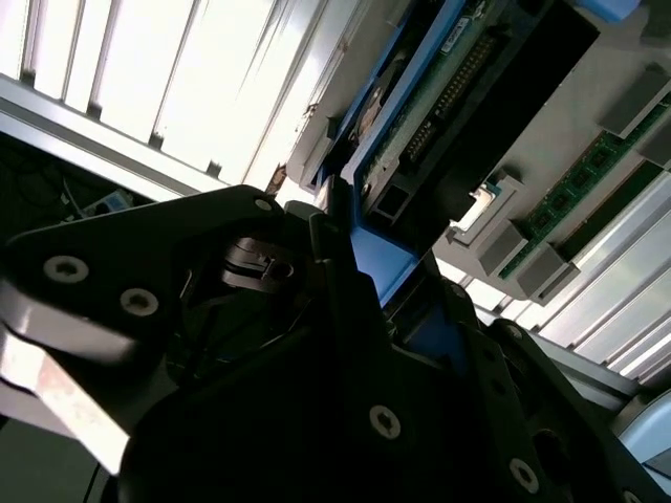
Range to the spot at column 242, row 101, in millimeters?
253 mm

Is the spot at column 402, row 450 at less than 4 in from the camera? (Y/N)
Y

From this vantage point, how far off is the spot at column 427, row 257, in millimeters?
140 mm

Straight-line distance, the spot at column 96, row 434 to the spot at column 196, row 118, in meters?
0.23 m

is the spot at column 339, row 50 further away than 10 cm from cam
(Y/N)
Y

